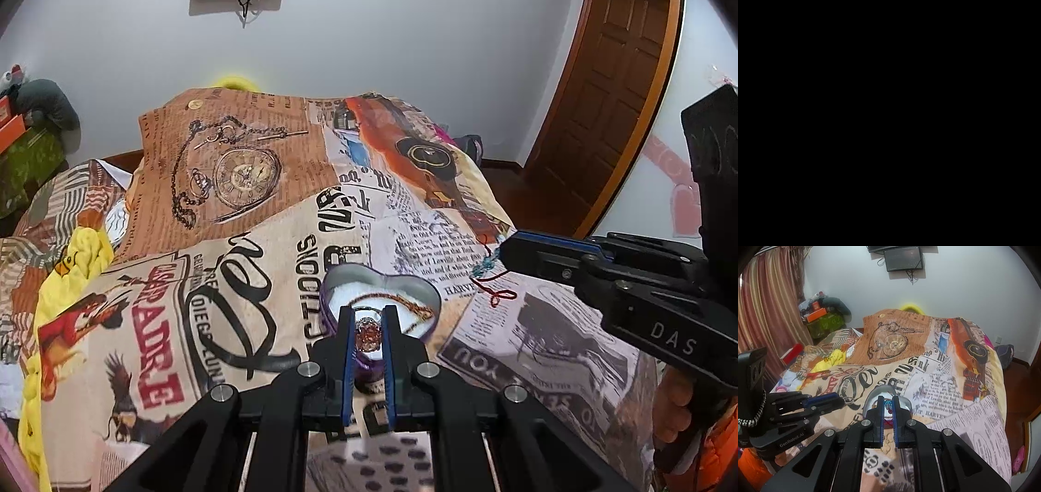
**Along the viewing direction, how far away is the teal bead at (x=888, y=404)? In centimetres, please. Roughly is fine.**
12

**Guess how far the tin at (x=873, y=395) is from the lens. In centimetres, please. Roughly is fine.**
26

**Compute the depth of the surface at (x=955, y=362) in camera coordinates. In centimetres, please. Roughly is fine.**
41

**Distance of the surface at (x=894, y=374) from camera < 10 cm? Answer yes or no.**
no

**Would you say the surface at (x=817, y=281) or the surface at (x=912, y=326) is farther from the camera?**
surface at (x=817, y=281)

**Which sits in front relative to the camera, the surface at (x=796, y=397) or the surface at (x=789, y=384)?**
surface at (x=796, y=397)

